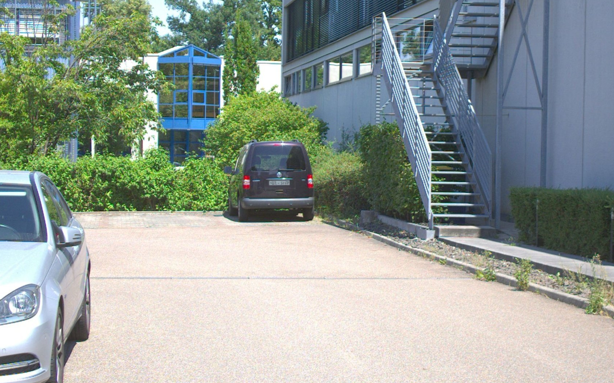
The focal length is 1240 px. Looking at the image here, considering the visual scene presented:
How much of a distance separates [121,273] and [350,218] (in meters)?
11.4

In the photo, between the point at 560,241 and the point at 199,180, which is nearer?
the point at 560,241

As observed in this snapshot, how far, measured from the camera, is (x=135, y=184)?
1251 inches

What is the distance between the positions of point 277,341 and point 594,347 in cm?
270

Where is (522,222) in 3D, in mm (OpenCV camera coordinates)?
(4192, 594, 24171)

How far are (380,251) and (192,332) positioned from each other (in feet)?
33.5

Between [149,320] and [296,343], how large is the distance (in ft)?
6.67

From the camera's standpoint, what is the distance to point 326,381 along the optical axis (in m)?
8.79

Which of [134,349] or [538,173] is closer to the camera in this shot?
[134,349]

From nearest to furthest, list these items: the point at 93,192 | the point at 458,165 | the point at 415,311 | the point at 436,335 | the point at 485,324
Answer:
the point at 436,335 → the point at 485,324 → the point at 415,311 → the point at 458,165 → the point at 93,192

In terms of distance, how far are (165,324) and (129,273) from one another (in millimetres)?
5263

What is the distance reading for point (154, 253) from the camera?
20.6m

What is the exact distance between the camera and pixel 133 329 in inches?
443

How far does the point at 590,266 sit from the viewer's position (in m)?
16.0

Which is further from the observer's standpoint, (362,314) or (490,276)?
(490,276)

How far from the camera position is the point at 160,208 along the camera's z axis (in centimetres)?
3245

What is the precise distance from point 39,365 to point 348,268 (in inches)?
437

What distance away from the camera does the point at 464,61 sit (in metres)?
24.1

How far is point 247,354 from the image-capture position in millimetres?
9905

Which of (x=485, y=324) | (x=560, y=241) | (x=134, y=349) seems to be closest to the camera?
(x=134, y=349)

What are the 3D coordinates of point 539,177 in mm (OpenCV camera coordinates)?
(4350, -256, 23247)

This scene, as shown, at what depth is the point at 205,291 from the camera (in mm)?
14480

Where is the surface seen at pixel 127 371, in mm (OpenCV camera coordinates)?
(-1302, 1300, 9002)
